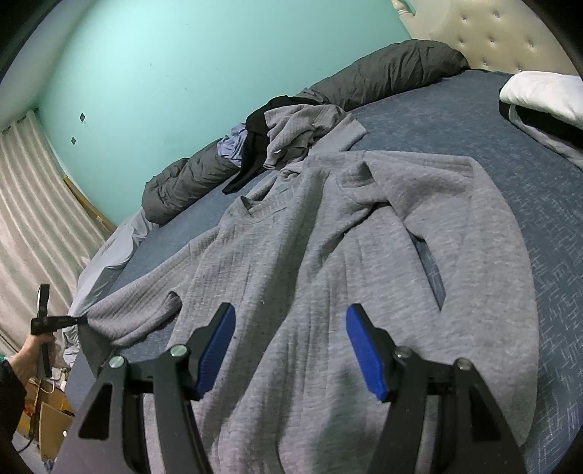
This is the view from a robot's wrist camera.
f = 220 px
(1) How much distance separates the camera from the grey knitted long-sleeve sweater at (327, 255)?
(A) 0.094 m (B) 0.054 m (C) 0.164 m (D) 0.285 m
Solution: D
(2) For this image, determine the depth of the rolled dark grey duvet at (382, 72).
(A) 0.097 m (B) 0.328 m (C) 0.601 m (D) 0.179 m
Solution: C
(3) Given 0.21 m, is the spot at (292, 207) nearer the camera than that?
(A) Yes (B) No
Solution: B
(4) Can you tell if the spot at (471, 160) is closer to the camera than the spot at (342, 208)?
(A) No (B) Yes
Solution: B
